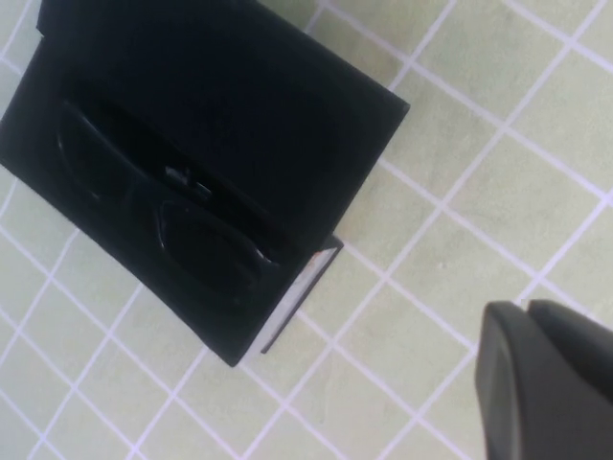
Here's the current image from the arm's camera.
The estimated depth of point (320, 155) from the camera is 216 millimetres.
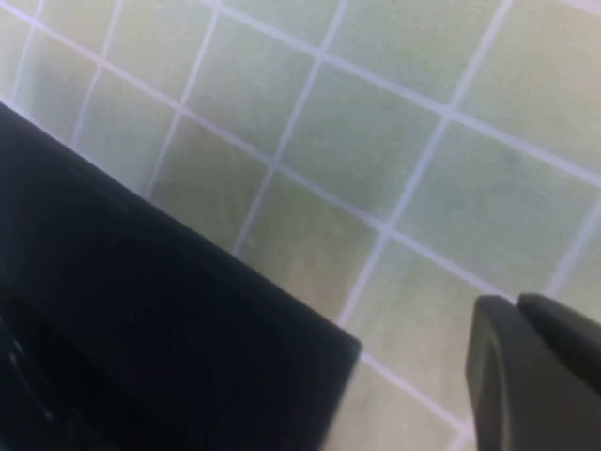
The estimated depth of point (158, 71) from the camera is 232 millimetres.
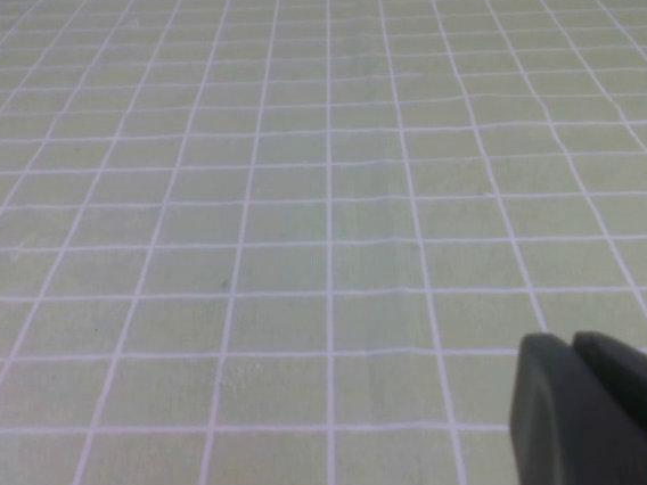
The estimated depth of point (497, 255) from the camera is 362 millimetres.
